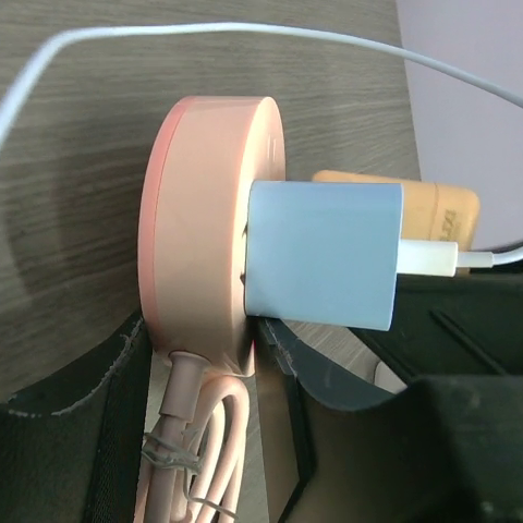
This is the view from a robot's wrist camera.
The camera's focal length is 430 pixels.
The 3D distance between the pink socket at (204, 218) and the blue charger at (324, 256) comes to 3.4 centimeters.
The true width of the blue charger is 4.0 centimeters.
